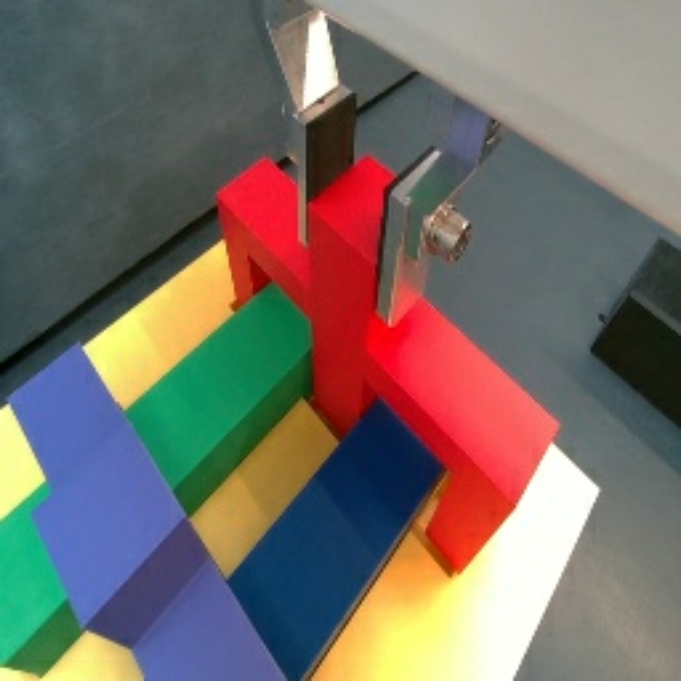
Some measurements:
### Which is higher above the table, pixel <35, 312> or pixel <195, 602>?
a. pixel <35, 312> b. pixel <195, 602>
b

